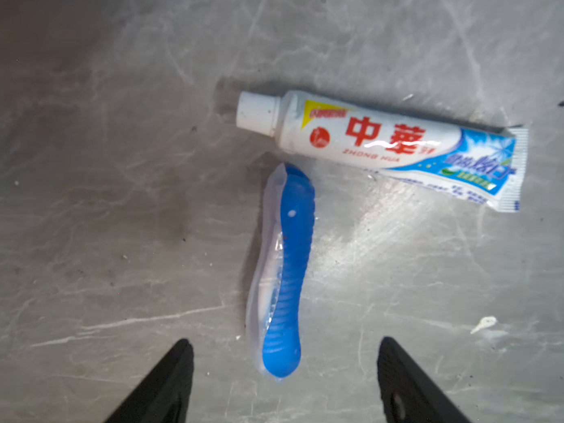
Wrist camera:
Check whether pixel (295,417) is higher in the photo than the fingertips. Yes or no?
no
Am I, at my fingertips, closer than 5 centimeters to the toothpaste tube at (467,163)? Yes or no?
no
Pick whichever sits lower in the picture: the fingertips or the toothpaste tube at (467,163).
the fingertips
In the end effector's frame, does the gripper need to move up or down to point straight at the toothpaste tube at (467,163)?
up
